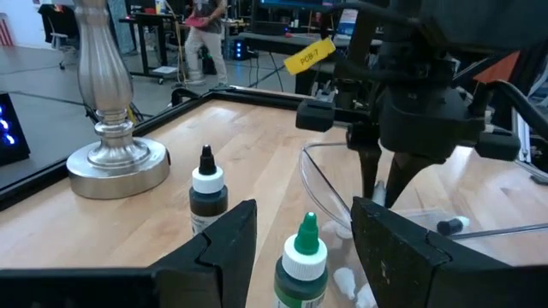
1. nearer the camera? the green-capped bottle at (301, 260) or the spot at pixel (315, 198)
The green-capped bottle at (301, 260)
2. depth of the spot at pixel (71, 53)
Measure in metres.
3.861 metres
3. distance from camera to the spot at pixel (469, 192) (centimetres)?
43.1 centimetres
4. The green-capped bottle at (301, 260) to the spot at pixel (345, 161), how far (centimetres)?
35.0 centimetres
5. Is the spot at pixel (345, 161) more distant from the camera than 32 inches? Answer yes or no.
No
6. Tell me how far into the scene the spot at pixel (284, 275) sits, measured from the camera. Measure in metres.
0.167 metres
